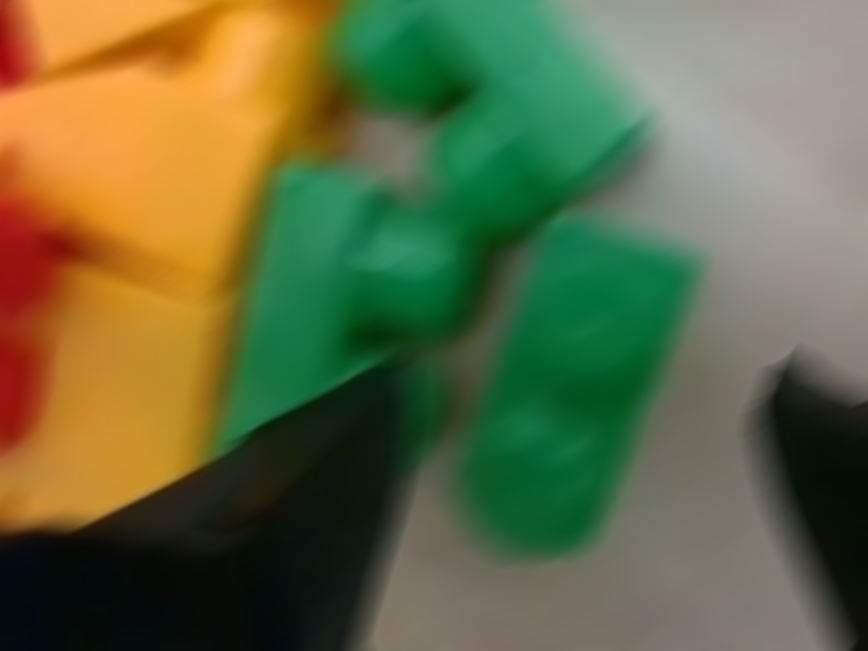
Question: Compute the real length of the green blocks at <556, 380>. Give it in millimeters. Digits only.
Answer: 66

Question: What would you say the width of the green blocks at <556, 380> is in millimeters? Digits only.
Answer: 30

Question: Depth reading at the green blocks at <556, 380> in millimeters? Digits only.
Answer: 135

